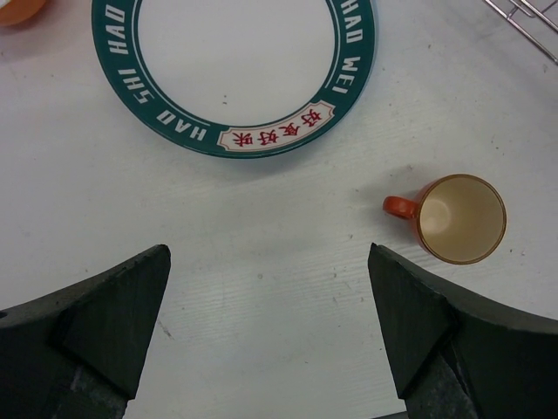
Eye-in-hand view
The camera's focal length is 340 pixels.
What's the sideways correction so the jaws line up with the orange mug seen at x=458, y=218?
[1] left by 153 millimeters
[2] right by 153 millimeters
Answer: 2
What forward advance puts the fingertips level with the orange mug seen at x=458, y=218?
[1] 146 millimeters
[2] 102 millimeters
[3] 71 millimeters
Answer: 2
